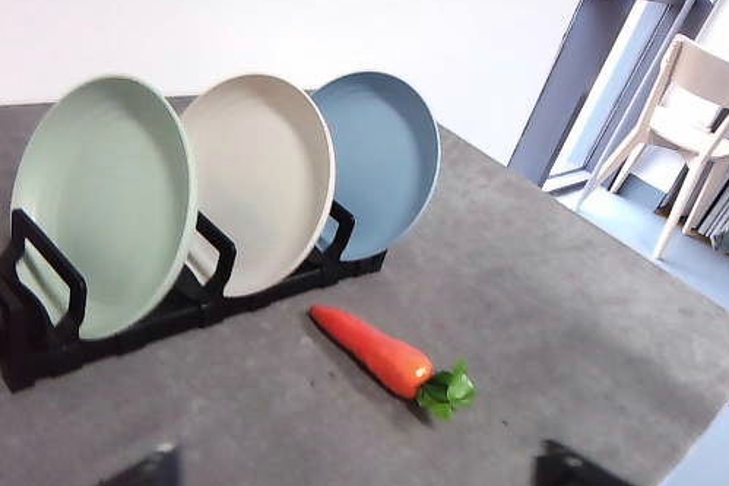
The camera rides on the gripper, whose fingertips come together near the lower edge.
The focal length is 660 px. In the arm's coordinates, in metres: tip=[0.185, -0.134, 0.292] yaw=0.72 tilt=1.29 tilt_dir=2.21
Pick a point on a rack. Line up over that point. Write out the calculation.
Rack: pixel (31, 348)
Going straight down, the gripper lands: below the image
Error right in the image: about -0.178 m
Error up in the image: about 0.287 m
Image right, in the arm's axes = (cos(yaw), sin(yaw)) = (cos(0.72), sin(0.72)) = (0.752, 0.659)
Image up, in the arm's axes = (-sin(yaw), cos(yaw)) = (-0.659, 0.752)
Move = error right * image right + error up * image up = -0.178 * (0.752, 0.659) + 0.287 * (-0.659, 0.752) = (-0.323, 0.099) m
New position = tip + move = (0.185, -0.134) + (-0.323, 0.099) = (-0.138, -0.035) m
Length of the move = sqrt((-0.323)^2 + 0.099^2) = 0.338 m
Lined up before moving (within 0.02 m)? 0.338 >= 0.02, so no
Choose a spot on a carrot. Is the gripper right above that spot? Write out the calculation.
Carrot: pixel (401, 367)
Going straight down, the gripper lands: below the image
Error right in the image: about 0.101 m
Error up in the image: about 0.342 m
Image right, in the arm's axes = (cos(yaw), sin(yaw)) = (cos(0.72), sin(0.72)) = (0.752, 0.659)
Image up, in the arm's axes = (-sin(yaw), cos(yaw)) = (-0.659, 0.752)
Move = error right * image right + error up * image up = 0.101 * (0.752, 0.659) + 0.342 * (-0.659, 0.752) = (-0.149, 0.324) m
New position = tip + move = (0.185, -0.134) + (-0.149, 0.324) = (0.036, 0.190) m
Length of the move = sqrt((-0.149)^2 + 0.324^2) = 0.357 m
Lined up (within 0.02 m)? 0.357 >= 0.02, so no
